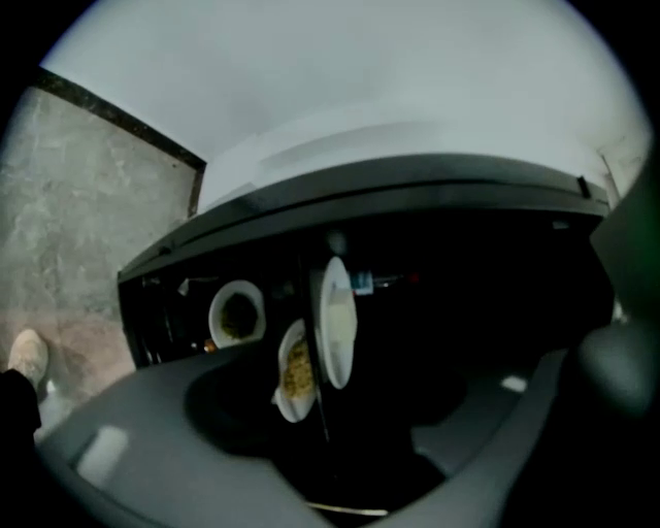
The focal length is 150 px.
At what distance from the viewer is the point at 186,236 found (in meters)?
0.10

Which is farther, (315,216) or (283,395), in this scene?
(283,395)

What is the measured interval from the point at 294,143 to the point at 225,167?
316mm

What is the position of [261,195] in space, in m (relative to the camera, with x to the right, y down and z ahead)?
(-0.041, -0.041, 0.084)

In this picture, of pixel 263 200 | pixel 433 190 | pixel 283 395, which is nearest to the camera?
pixel 433 190

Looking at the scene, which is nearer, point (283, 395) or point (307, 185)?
point (307, 185)

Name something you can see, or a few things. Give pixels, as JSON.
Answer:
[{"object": "white plate", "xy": [337, 322]}]

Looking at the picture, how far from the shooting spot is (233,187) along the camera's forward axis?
1.562 ft

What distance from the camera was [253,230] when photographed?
85 millimetres

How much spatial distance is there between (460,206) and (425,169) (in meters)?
0.03

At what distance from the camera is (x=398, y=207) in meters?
0.07

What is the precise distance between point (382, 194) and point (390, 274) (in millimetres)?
281

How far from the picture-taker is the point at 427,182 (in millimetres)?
64

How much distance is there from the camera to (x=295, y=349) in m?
0.20

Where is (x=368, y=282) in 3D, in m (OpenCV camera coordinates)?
(0.077, 0.037, 0.308)

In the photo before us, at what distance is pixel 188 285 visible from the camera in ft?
0.62

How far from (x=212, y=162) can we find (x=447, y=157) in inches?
34.11

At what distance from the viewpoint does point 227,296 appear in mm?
255
